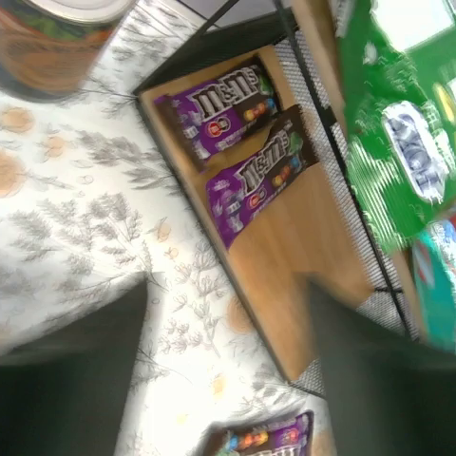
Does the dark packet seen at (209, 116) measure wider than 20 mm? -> Yes
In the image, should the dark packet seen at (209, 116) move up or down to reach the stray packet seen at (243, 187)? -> Down
